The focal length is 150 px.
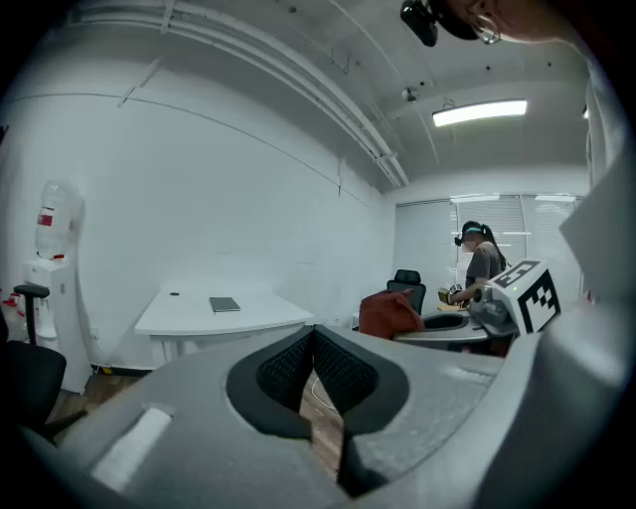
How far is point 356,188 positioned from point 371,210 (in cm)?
54.3

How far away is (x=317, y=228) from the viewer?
66.84 inches

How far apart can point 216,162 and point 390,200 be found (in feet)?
9.68

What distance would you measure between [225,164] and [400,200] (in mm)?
2891

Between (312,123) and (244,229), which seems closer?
(244,229)

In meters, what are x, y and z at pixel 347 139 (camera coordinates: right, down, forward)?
(0.489, -1.917, 2.161)

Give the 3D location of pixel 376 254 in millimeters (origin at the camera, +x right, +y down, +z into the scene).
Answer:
(1080, 23, 2696)

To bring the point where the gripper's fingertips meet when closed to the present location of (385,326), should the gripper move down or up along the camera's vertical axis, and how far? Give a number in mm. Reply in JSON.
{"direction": "down", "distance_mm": 36}

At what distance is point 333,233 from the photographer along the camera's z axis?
6.164 ft

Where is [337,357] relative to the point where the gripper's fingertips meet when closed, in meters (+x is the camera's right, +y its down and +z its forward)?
(0.003, 0.009, -0.032)

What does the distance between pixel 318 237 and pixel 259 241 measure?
0.69 meters

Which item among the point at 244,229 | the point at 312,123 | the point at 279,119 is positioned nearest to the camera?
the point at 244,229

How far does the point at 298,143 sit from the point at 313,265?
1430mm

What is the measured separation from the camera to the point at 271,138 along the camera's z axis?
1.27m

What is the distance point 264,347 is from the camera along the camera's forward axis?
0.232 feet

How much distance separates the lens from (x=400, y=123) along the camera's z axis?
1.97m

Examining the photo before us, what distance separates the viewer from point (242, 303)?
3.036 ft

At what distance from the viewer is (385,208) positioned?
2853 mm

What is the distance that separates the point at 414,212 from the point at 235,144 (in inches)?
113.01

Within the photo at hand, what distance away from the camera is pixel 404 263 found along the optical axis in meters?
2.47

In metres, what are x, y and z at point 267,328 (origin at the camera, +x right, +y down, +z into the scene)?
(-0.267, 0.401, 0.720)

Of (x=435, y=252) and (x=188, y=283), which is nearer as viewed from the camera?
(x=188, y=283)

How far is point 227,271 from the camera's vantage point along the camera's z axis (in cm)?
105.8

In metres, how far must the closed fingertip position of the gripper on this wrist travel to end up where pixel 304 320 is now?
0.85

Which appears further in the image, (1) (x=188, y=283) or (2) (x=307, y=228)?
(2) (x=307, y=228)

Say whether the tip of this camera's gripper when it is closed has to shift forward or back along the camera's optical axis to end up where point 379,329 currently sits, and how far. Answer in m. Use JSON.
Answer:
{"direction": "forward", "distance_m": 0.055}

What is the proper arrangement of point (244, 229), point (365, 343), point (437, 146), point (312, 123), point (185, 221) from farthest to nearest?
point (437, 146), point (312, 123), point (244, 229), point (185, 221), point (365, 343)
